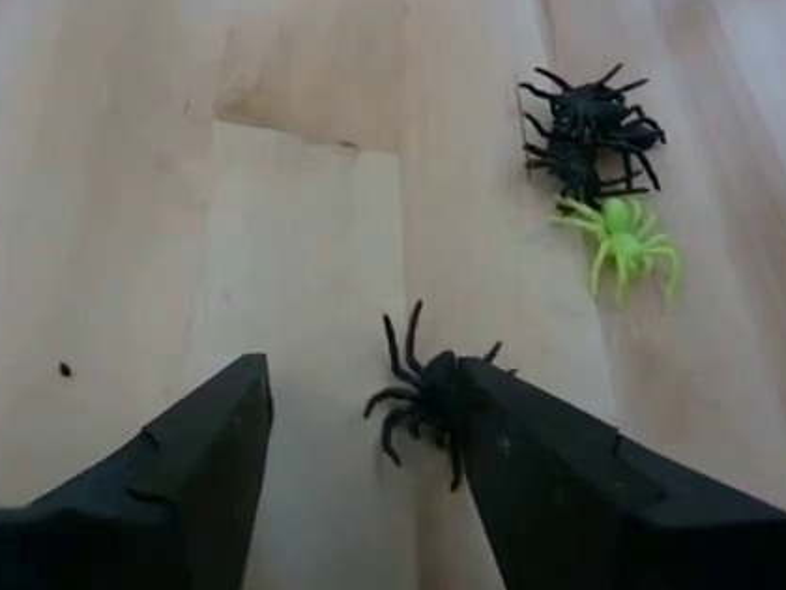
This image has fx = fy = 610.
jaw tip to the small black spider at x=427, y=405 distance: 13 millimetres
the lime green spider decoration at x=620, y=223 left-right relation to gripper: right
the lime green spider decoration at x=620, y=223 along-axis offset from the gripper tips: 38 millimetres
